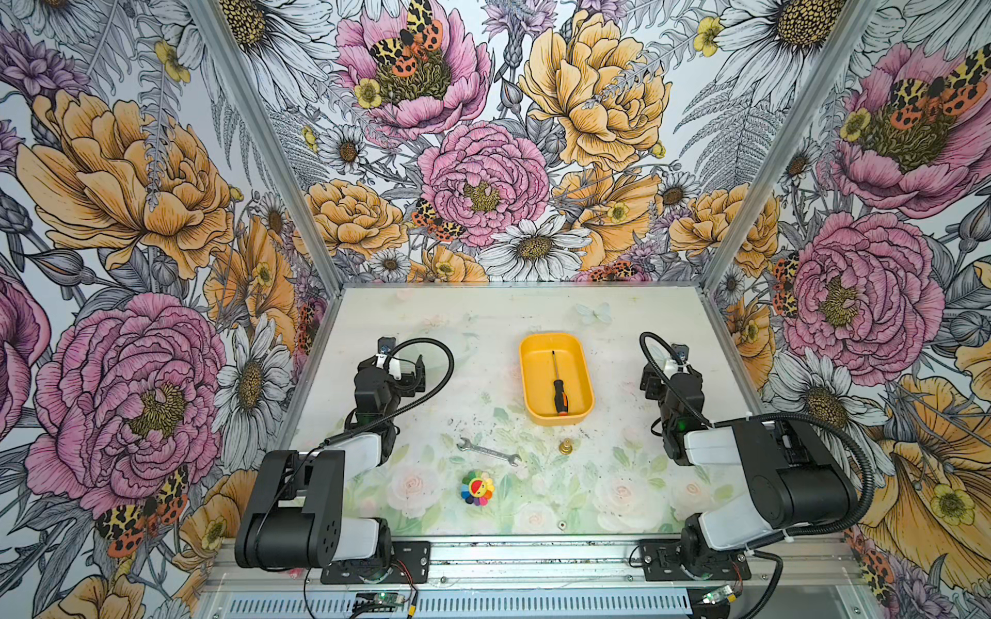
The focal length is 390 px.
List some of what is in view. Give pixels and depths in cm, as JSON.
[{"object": "orange black handled screwdriver", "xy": [561, 403], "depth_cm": 94.5}, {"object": "silver metal wrench", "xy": [467, 446], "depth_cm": 90.4}, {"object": "rainbow flower toy", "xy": [476, 485], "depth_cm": 83.4}, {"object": "yellow plastic bin", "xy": [573, 362], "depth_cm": 105.6}]
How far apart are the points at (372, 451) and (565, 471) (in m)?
0.435
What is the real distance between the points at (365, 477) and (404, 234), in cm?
65.4
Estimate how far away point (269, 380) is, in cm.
93.4
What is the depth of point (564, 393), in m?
0.975
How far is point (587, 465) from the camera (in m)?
0.878
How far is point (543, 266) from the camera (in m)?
1.236
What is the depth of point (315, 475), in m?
0.464
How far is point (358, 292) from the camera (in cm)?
123.9
